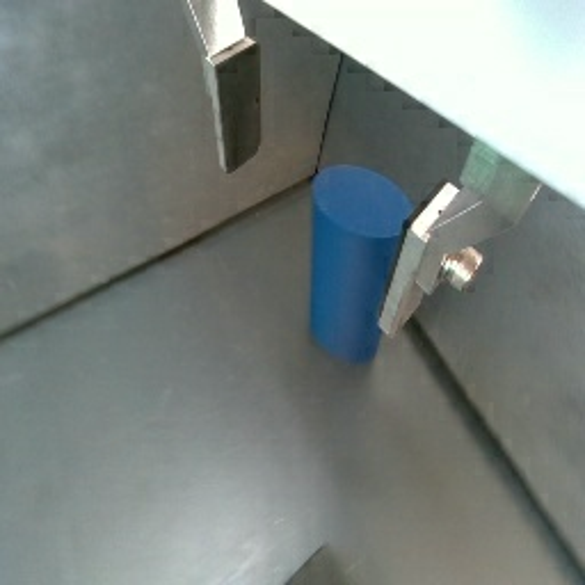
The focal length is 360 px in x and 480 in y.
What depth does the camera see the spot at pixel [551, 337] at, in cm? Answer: 20.5 cm.
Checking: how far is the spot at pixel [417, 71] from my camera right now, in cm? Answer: 7.4 cm.
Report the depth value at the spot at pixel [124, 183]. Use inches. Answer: 11.0 in.
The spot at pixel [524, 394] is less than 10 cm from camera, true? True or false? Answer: False.
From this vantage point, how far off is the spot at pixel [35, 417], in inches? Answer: 9.7 in.
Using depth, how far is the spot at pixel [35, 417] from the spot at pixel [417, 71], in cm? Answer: 28.1 cm.
